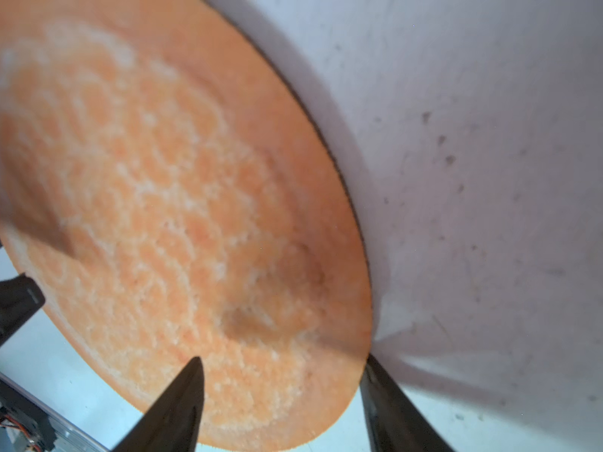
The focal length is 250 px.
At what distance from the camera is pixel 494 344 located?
8.1 centimetres

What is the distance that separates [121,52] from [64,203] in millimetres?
75

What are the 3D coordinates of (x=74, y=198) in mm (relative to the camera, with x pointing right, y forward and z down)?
(-95, 100, -11)

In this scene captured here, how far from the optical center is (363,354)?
9.2 centimetres

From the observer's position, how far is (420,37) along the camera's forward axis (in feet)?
0.19

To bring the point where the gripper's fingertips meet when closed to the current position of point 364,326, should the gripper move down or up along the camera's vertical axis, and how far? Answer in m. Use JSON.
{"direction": "up", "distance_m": 0.019}

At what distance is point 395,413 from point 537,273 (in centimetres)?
5.1

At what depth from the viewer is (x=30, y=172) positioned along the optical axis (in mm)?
103

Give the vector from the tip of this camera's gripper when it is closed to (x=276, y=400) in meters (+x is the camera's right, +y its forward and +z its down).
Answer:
(-0.007, 0.023, 0.025)

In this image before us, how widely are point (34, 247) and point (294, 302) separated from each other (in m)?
0.15

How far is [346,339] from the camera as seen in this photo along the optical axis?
0.09 meters

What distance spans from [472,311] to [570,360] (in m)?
0.03

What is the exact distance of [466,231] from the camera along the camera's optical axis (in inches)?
2.82

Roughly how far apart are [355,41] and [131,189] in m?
0.08

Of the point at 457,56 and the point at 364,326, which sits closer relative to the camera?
the point at 457,56

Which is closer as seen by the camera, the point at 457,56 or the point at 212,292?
the point at 457,56

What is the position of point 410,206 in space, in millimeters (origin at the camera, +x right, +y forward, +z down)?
(31, 74, -5)

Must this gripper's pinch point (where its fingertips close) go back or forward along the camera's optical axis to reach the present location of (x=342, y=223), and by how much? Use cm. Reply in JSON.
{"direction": "back", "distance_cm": 2.0}

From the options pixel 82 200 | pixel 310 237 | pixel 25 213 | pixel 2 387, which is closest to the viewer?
pixel 310 237

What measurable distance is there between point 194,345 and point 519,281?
0.13 m

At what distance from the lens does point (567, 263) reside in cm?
6.7

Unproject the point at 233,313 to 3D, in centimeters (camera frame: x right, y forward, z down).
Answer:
(-2.8, 10.2, 3.4)

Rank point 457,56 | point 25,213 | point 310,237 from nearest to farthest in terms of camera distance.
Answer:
point 457,56 → point 310,237 → point 25,213

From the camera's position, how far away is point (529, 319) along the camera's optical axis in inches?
2.97

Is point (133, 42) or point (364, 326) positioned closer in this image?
point (133, 42)

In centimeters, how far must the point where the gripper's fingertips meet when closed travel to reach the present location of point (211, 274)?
4.5

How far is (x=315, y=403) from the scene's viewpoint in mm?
110
